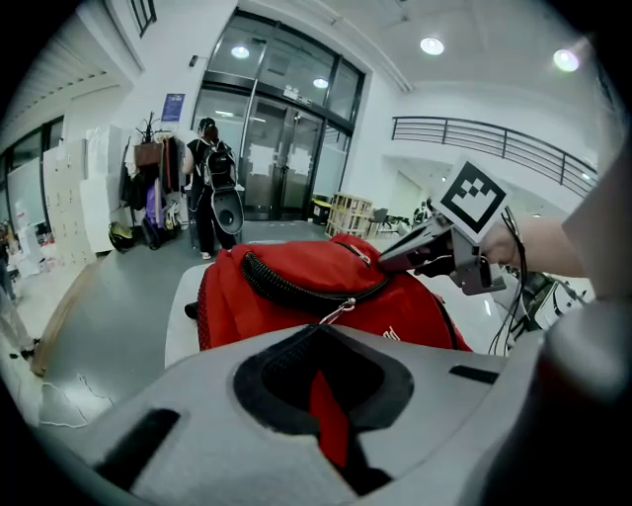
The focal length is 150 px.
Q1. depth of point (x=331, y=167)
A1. 11 ft, roughly.

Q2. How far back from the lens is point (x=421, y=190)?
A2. Around 19 ft.

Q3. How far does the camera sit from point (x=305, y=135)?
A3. Roughly 9 ft.

